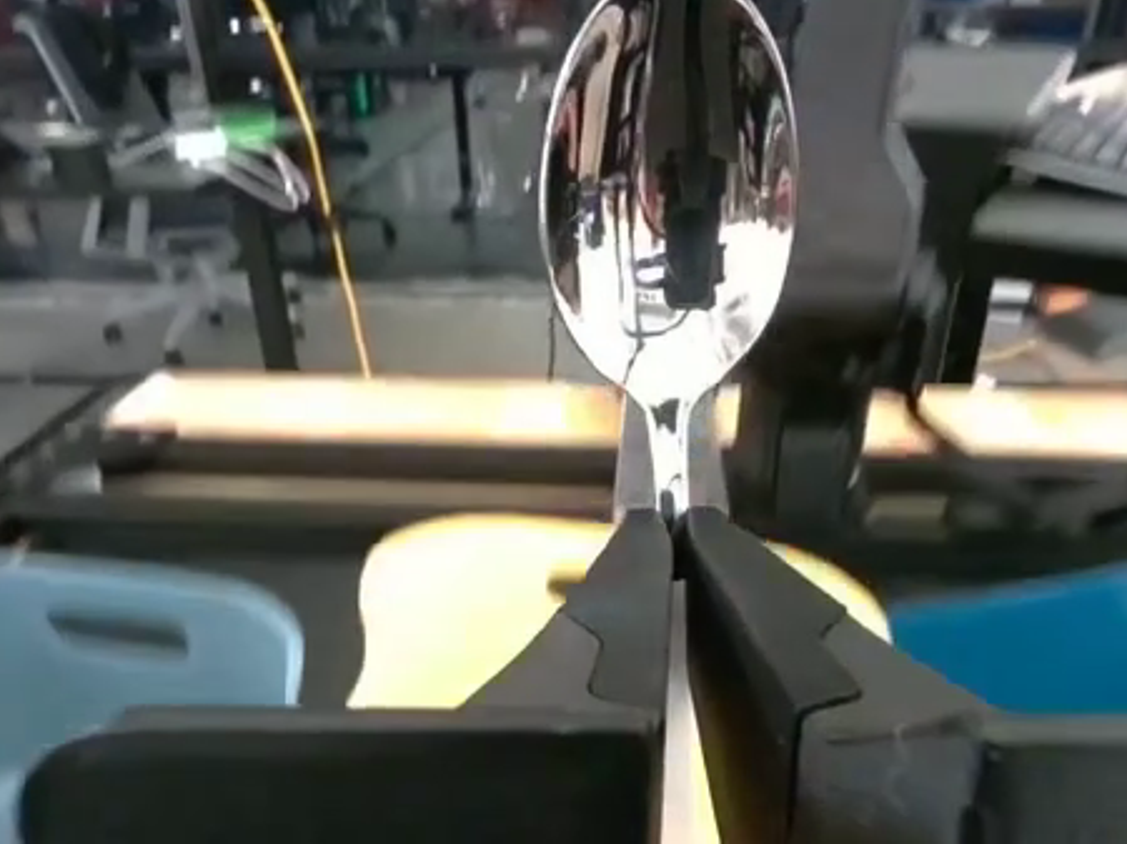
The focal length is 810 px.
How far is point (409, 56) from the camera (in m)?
2.98
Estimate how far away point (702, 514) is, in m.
0.10
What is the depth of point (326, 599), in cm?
33.1
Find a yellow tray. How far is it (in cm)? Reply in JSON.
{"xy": [449, 599], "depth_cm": 24.4}
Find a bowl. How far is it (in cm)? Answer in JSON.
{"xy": [36, 669], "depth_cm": 24.2}
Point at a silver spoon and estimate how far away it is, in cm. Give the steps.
Position in the image: (667, 171)
Edge pixels: (544, 240), (792, 240)
Apparent span = 792 - 544 = 248 px
True span ≈ 3.3 cm
Depth = focal length · true span / apparent span = 810 · 3.3 / 248 = 10.8 cm
